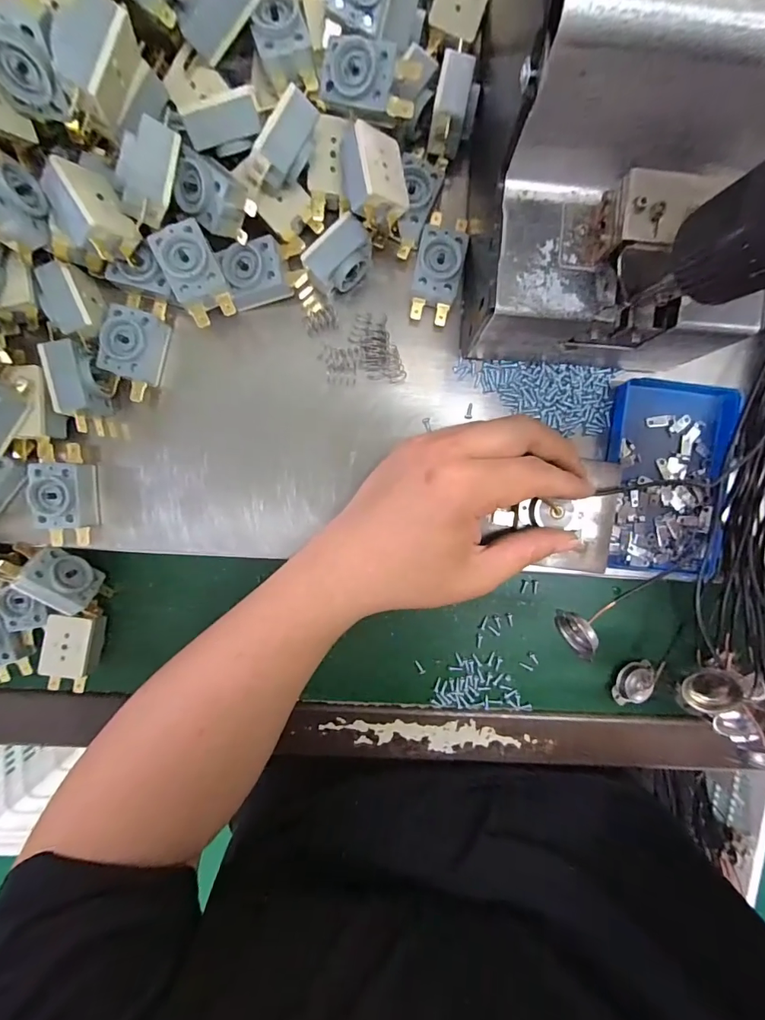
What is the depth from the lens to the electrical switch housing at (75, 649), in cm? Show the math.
Opposite edges: (75, 616), (75, 693)
Actual size across the line of sight: about 4.9 cm
Size in the image = 693 - 616 = 77 px
Focal length: about 450 px
Distance = focal length * actual size / size in the image = 450 * 4.9 / 77 = 28.6 cm
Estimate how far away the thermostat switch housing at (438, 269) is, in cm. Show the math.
Opposite edges: (455, 229), (436, 328)
Actual size across the line of sight: about 5.7 cm
Size in the image = sqrt((455 - 436)^2 + (328 - 229)^2) = 101 px
Distance = focal length * actual size / size in the image = 450 * 5.7 / 101 = 25.4 cm
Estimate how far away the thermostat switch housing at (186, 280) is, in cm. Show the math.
Opposite edges: (160, 229), (207, 326)
Actual size across the line of sight: about 5.5 cm
Size in the image = sqrt((207 - 160)^2 + (326 - 229)^2) = 108 px
Distance = focal length * actual size / size in the image = 450 * 5.5 / 108 = 22.9 cm
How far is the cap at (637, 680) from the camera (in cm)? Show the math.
Opposite edges: (614, 701), (664, 662)
Actual size across the line of sight: about 4.4 cm
Size in the image = sqrt((664 - 614)^2 + (701 - 662)^2) = 63 px
Distance = focal length * actual size / size in the image = 450 * 4.4 / 63 = 31.4 cm
